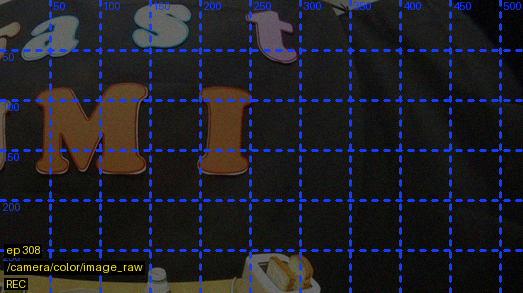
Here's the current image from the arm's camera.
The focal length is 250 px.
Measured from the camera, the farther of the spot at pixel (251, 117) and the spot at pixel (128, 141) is the spot at pixel (251, 117).
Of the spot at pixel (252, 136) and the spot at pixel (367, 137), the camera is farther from the spot at pixel (367, 137).
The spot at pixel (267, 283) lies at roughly seventeen inches from the camera.
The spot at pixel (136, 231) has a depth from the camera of twenty-five inches.
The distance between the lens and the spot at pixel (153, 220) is twenty-six inches.
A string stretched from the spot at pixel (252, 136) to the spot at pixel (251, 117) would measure three inches.
